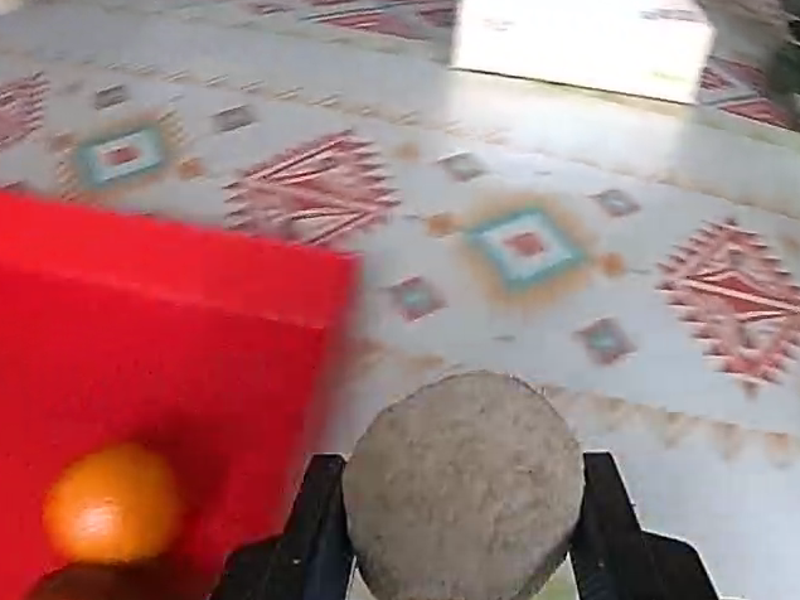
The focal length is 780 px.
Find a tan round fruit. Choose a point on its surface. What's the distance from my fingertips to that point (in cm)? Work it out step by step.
Where the fingertips would meet: at (461, 475), depth ≈ 13.1 cm
Tan round fruit: at (462, 509), depth ≈ 10.8 cm
Ahead = object depth − fingertip depth = 10.8 − 13.1 = -2.3 cm
Right of the fingertips ≈ 0.0 cm
Down from the fingertips ≈ -0.1 cm
Total distance = √(ahead² + right² + down²) = √((-2.3)² + 0.0² + (-0.1)²) = 2.3 cm
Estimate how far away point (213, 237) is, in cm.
24.0
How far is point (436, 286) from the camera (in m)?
0.287
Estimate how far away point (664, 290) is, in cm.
30.2
